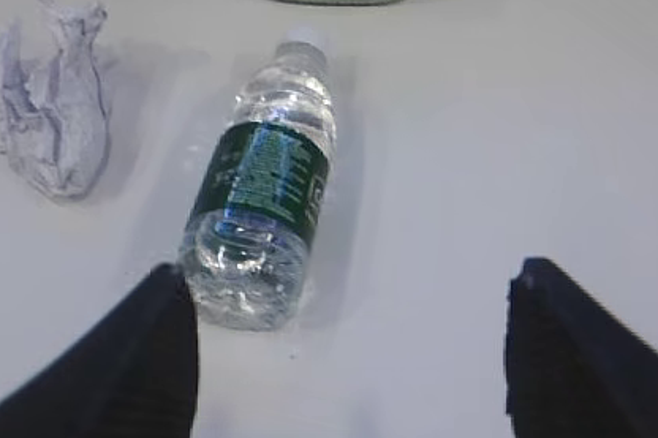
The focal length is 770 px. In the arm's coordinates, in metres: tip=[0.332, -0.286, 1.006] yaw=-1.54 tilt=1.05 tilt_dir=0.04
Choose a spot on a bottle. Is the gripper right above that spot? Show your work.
Bottle: at (249, 236)
Spot straight below the gripper: below the image
Gap right in the image ≈ -0.042 m
Gap up in the image ≈ 0.111 m
Image right, in the arm's axes = (cos(yaw), sin(yaw)) = (cos(-1.54), sin(-1.54)) = (0.031, -1.000)
Image up, in the arm's axes = (-sin(yaw), cos(yaw)) = (1.000, 0.031)
Move = gap right × image right + gap up × image up = -0.042 × (0.031, -1.000) + 0.111 × (1.000, 0.031) = (0.110, 0.045) m
Goal = tip + move = (0.332, -0.286) + (0.110, 0.045) = (0.442, -0.241) m
Length of the move = √(0.110² + 0.045²) = 0.119 m
Lined up (within 0.02 m)? 0.119 ≥ 0.02, so no
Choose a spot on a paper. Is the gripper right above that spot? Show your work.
Paper: at (48, 125)
Spot straight below the gripper: below the image
Gap right in the image ≈ -0.157 m
Gap up in the image ≈ 0.195 m
Image right, in the arm's axes = (cos(yaw), sin(yaw)) = (cos(-1.54), sin(-1.54)) = (0.031, -1.000)
Image up, in the arm's axes = (-sin(yaw), cos(yaw)) = (1.000, 0.031)
Move = gap right × image right + gap up × image up = -0.157 × (0.031, -1.000) + 0.195 × (1.000, 0.031) = (0.190, 0.163) m
Goal = tip + move = (0.332, -0.286) + (0.190, 0.163) = (0.522, -0.123) m
Length of the move = √(0.190² + 0.163²) = 0.250 m
Lined up (within 0.02 m)? 0.250 ≥ 0.02, so no
